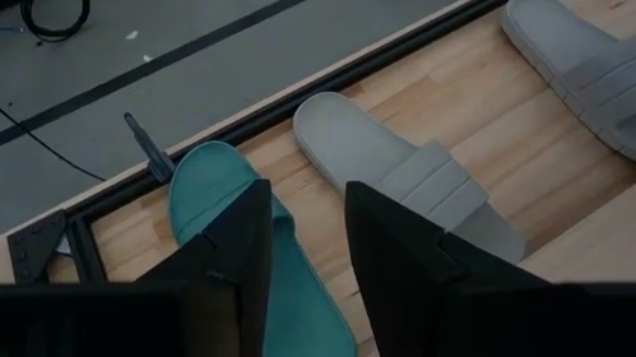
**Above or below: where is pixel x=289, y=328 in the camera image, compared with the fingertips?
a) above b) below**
b)

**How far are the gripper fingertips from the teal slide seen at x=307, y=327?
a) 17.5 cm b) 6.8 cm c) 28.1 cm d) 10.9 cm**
c)

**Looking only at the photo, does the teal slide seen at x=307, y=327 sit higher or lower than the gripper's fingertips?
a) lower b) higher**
a)

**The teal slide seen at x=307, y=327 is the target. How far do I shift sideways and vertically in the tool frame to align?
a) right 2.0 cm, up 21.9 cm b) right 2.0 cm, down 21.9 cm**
b)

